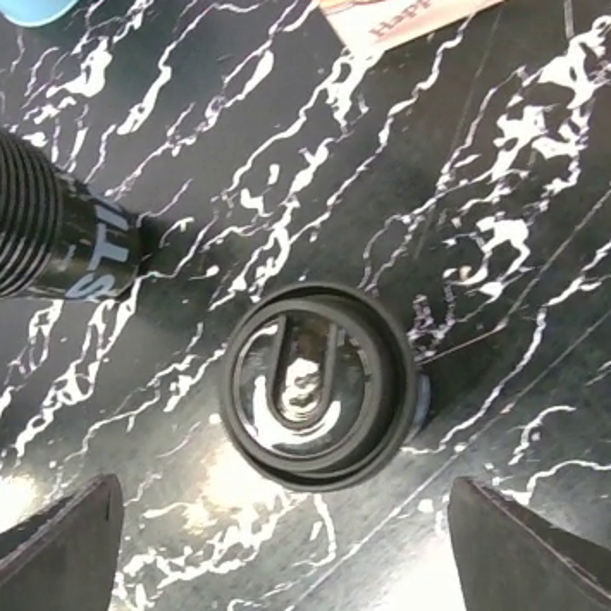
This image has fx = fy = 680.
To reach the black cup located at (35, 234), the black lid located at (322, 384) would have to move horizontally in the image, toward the left.
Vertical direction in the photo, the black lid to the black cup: up.
